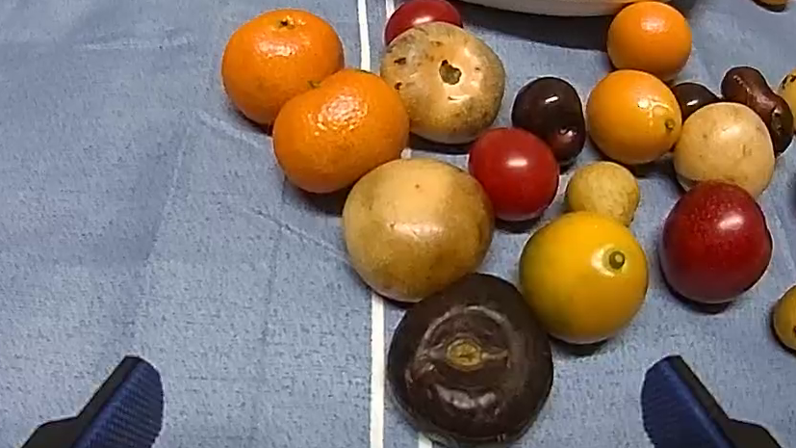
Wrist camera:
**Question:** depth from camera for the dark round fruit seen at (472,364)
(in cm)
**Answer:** 15 cm

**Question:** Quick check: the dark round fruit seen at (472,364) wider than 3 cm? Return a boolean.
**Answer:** True

